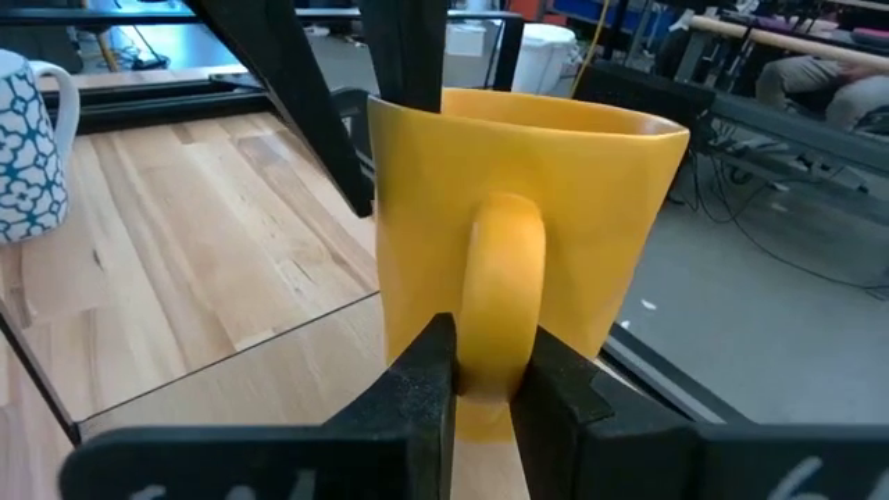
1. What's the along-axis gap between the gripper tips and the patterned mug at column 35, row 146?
191 millimetres.
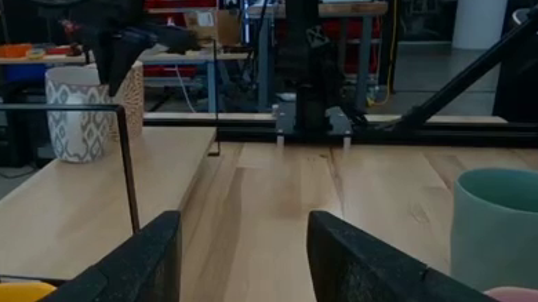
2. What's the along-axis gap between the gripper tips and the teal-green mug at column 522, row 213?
175 millimetres.
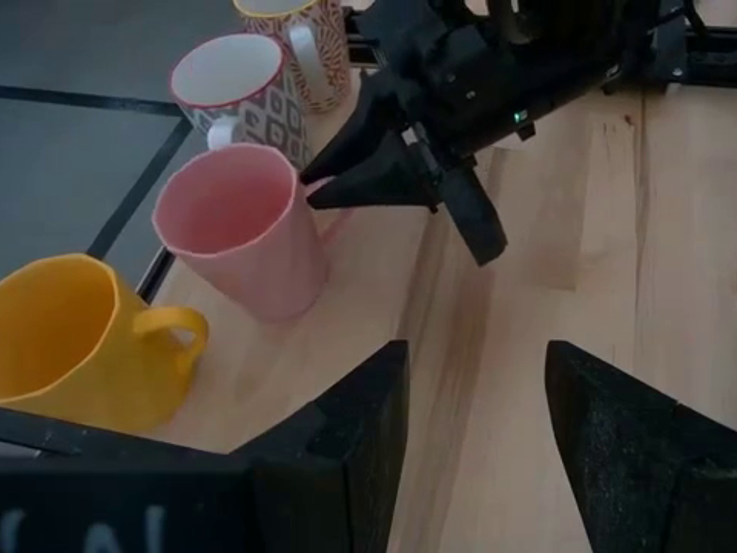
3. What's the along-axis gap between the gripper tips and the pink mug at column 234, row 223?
239 millimetres.
